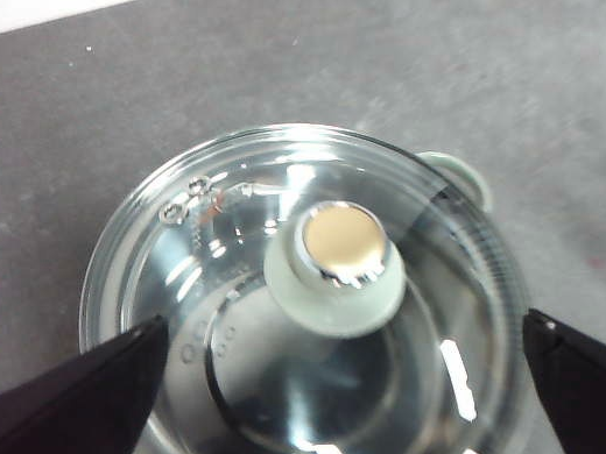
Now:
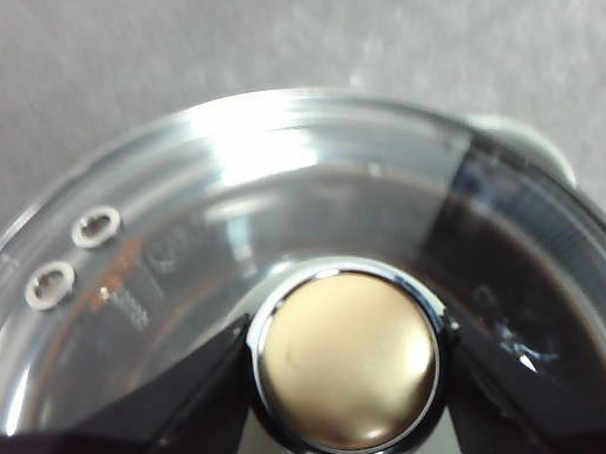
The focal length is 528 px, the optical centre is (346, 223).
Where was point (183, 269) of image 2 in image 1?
[237, 205]
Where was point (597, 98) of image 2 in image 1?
[535, 169]
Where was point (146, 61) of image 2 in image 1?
[209, 87]
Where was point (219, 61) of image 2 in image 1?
[263, 96]
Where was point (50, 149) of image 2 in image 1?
[131, 135]
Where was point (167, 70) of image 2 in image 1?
[224, 96]
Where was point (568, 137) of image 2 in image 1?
[509, 193]
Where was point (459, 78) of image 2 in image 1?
[437, 138]
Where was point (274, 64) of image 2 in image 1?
[302, 105]
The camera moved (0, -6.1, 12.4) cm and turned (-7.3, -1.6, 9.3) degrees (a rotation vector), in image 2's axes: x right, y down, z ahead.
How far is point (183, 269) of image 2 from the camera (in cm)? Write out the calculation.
In image 1: (237, 205)
Lens distortion: small
Corrected for the turn = (237, 205) rotated by (7.3, 1.6, -9.3) degrees = (244, 154)
Disparity in y = 154 - 269 = -115 px
Pixels from centre = 154 - 223 = -69 px
Depth = (focal length * move down - pixels from centre * move ahead) / disparity = (528 * (-6.1) - (-69) * 12.4) / (-115) = (-3220.8 - (-855.6)) / (-115) = -2365.2 / (-115) = 20.6 cm
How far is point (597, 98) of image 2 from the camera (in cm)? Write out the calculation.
In image 1: (535, 169)
Lens distortion: small
Corrected for the turn = (535, 169) rotated by (7.3, 1.6, -9.3) degrees = (540, 67)
Disparity in x = 540 - 597 = -57 px
Pixels from centre = 540 - 346 = 194 px
Depth = (focal length * move right - pixels from centre * move ahead) / disparity = (528 * 0 - 194 * 12.4) / (-57) = (0 - 2405.6) / (-57) = -2405.6 / (-57) = 42.2 cm
